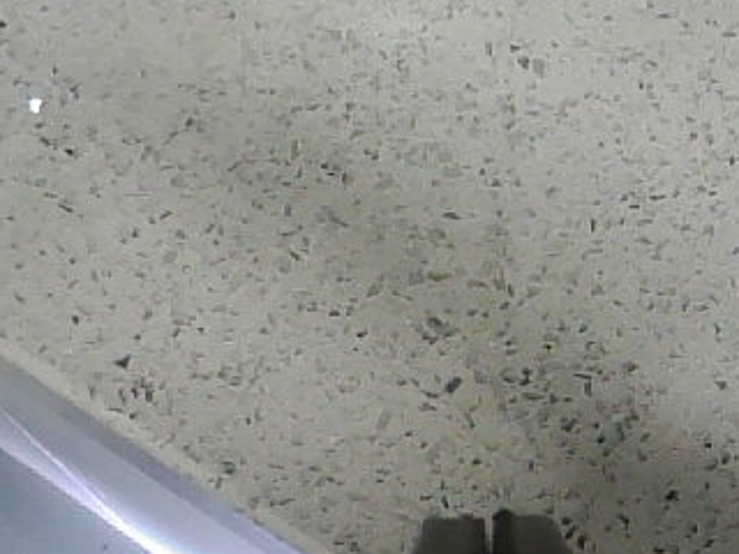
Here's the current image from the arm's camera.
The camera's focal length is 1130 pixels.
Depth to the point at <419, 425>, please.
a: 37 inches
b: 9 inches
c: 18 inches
b
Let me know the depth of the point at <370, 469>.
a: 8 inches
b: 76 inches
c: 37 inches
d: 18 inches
a
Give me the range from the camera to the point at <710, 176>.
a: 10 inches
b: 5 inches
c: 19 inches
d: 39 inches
a
